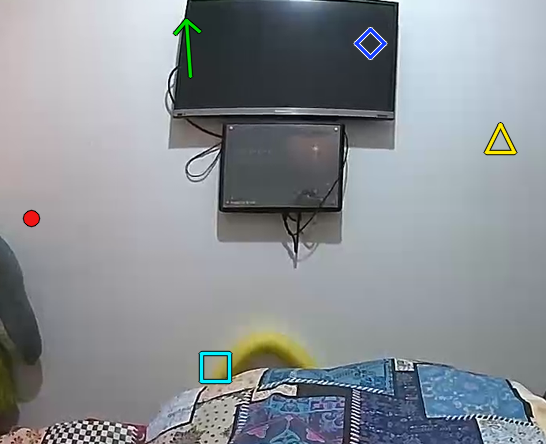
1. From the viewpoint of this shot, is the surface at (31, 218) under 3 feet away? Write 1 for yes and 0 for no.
0
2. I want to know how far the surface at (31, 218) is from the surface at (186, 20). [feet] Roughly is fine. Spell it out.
three feet
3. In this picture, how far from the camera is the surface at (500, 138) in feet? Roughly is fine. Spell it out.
five feet
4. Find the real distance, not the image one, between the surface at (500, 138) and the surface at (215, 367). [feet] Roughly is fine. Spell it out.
four feet
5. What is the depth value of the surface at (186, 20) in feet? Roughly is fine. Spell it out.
five feet
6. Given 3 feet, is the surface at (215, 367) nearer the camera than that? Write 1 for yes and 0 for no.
0
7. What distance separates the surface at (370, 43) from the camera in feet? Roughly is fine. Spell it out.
five feet
